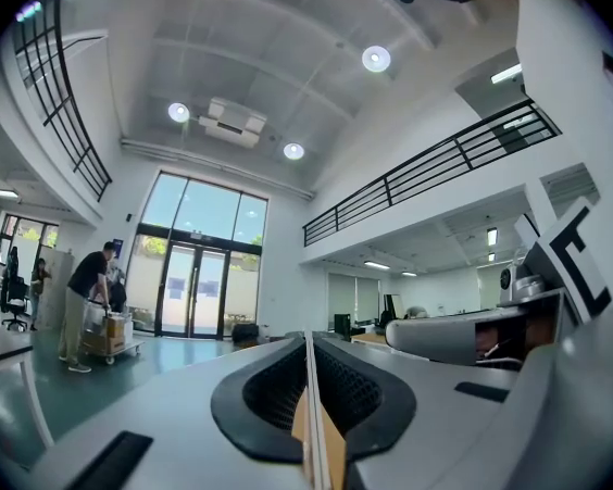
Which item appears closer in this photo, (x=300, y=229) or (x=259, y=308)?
(x=259, y=308)

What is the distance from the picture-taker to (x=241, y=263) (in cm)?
418.6

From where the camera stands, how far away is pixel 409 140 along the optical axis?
254.5 centimetres

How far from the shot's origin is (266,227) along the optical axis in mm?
4635

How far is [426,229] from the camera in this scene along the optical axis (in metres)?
2.723

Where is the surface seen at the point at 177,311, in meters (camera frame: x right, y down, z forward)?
(-2.976, 1.457, 3.020)

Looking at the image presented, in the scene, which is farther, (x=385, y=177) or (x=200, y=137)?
(x=200, y=137)

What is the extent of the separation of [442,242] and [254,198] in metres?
5.151

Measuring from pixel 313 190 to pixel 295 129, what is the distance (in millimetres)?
1855

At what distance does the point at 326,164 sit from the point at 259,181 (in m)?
2.074

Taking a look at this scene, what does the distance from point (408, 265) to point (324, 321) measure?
324.6 centimetres

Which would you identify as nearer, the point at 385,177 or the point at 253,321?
the point at 385,177

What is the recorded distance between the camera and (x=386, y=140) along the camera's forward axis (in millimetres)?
3002

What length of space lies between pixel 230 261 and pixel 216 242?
1.973 ft

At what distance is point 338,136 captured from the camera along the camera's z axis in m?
4.264

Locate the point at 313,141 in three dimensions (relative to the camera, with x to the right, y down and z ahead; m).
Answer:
(0.202, -3.002, 4.430)

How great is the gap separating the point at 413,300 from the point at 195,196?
809.3 cm

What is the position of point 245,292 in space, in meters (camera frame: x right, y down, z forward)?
(-1.607, 1.229, 4.015)

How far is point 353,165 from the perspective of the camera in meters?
3.759

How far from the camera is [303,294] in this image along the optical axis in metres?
4.595

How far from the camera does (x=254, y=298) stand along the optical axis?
13.478 ft
